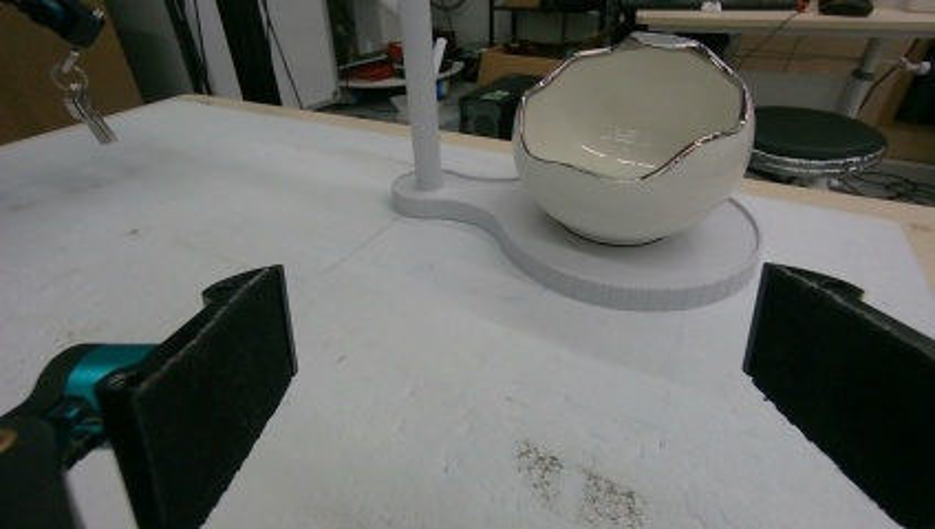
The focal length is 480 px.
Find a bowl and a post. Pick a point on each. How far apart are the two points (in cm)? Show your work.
Bowl: pixel (633, 142), depth: about 30.3 cm
Post: pixel (420, 89), depth: about 31.9 cm
Gap across the image: about 14.3 cm
Depth gap = 31.9 - 30.3 = 1.6 cm
Straight-line distance = sqrt(gap across the image^2 + depth gap^2) = sqrt(14.3^2 + 1.6^2) = 14.4 cm
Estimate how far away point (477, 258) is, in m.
0.306
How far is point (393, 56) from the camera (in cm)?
265.1
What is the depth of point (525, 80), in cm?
181.2
